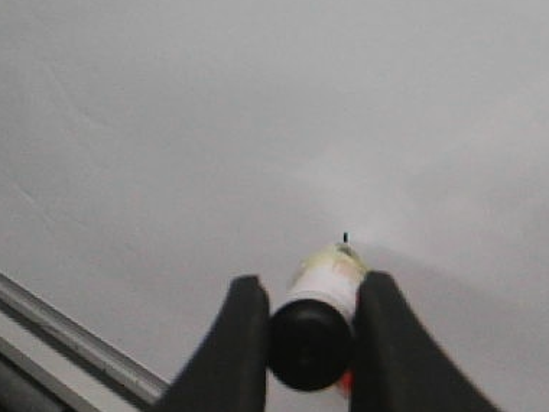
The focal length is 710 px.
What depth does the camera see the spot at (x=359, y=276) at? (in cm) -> 12.7
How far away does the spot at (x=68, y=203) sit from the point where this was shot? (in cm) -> 36.7
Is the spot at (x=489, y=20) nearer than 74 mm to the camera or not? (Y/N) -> N.
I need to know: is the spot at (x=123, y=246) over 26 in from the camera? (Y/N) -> N.
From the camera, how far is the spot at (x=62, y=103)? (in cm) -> 33.4
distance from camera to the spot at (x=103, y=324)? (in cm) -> 39.8
